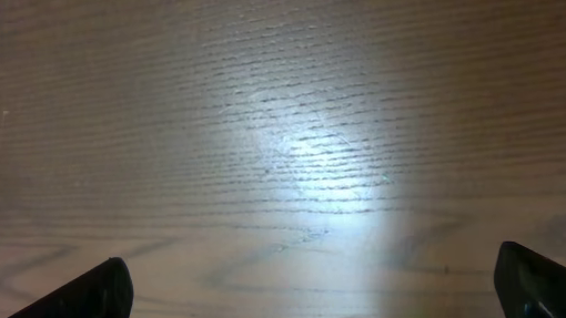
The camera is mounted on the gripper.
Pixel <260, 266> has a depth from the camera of 26.6cm.
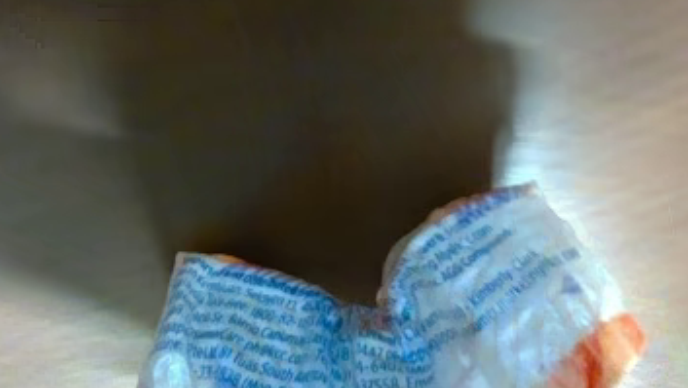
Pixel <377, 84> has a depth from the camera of 7.1cm.
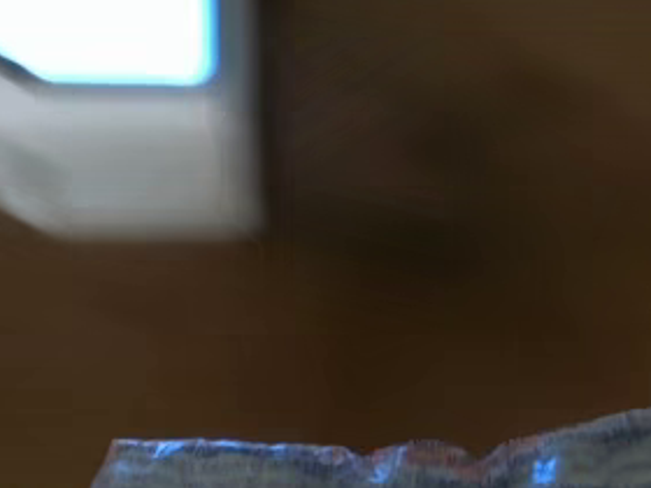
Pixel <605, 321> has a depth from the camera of 29.6cm.
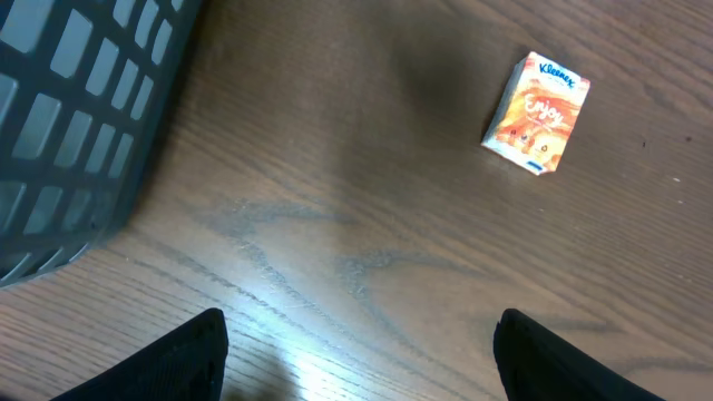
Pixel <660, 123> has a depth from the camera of 28.7cm.
